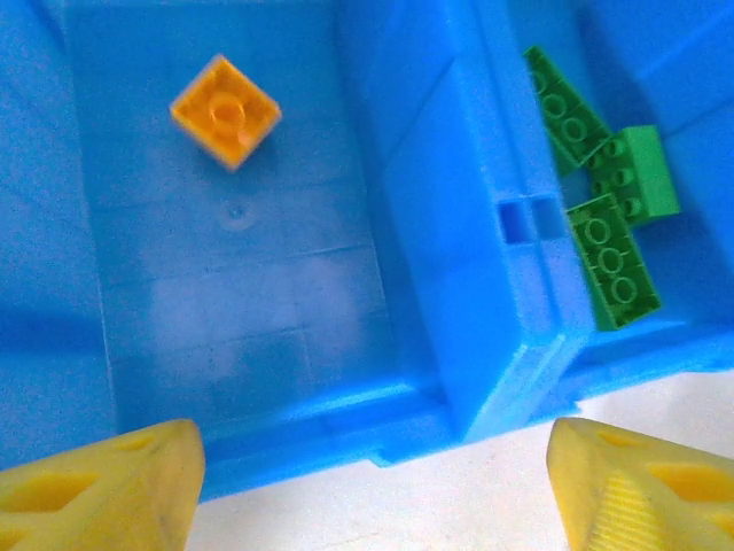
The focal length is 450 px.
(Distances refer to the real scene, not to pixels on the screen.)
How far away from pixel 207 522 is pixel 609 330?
0.20 metres

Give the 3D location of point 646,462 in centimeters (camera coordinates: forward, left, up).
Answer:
(7.0, -4.4, -2.9)

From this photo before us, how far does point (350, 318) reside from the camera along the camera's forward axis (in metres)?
0.21

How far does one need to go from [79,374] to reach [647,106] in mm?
292

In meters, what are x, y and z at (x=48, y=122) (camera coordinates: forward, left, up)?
(0.173, 0.124, 0.059)

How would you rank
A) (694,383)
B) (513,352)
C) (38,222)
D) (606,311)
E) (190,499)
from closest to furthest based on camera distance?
(190,499) < (513,352) < (38,222) < (606,311) < (694,383)

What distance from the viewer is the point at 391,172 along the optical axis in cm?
18.3

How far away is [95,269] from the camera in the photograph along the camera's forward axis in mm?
194

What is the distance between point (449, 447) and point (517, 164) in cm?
9.9

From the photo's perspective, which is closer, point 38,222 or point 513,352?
point 513,352

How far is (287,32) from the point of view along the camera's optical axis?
0.23m

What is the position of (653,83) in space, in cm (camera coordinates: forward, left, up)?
(23.1, -14.8, 9.9)

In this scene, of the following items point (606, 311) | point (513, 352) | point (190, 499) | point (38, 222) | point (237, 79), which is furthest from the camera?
point (606, 311)

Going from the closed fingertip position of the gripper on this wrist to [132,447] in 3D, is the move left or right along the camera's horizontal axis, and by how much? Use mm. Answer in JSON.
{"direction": "left", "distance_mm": 43}

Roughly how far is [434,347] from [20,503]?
4.93 inches

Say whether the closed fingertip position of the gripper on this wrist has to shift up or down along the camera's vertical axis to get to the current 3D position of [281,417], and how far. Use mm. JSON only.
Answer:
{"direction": "down", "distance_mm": 28}

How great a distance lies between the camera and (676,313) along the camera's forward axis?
9.32 inches

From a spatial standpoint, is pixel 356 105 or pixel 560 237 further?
pixel 356 105

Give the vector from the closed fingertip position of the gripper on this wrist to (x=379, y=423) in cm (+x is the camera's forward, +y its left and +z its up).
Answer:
(6.8, -0.3, -1.8)

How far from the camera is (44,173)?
0.16 metres

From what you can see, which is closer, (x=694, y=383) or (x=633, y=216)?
(x=633, y=216)

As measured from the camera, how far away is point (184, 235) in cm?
20.4

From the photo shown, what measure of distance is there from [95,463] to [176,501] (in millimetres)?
18

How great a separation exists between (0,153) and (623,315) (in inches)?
10.33

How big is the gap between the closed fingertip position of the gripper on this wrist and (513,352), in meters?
0.04

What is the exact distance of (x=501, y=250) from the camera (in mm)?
114

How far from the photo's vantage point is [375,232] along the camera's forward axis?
217mm
